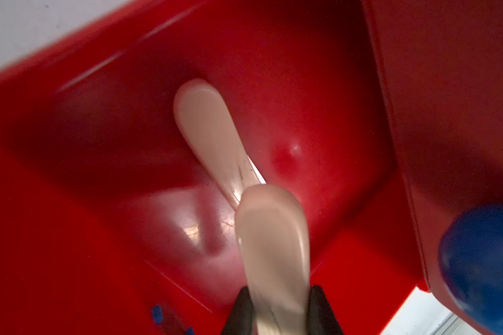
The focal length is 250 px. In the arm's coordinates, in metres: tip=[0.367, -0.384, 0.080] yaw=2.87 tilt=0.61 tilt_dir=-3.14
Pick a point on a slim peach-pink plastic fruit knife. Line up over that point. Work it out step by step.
Slim peach-pink plastic fruit knife: at (271, 259)
Where the gripper would land: (270, 295)
Gap right in the picture ≈ -0.004 m
Gap up in the picture ≈ 0.023 m
Picture right, in the arm's axes = (cos(yaw), sin(yaw)) = (cos(2.87), sin(2.87)) = (-0.963, 0.268)
Picture up, in the arm's axes = (-sin(yaw), cos(yaw)) = (-0.268, -0.963)
Move = gap right × picture right + gap up × picture up = -0.004 × (-0.963, 0.268) + 0.023 × (-0.268, -0.963) = (-0.002, -0.023) m
Target = tip + move = (0.367, -0.384) + (-0.002, -0.023) = (0.365, -0.407) m
Distance to move = √((-0.002)² + (-0.023)²) = 0.023 m
Lined up to begin with (within 0.02 m)? 0.023 ≥ 0.02, so no
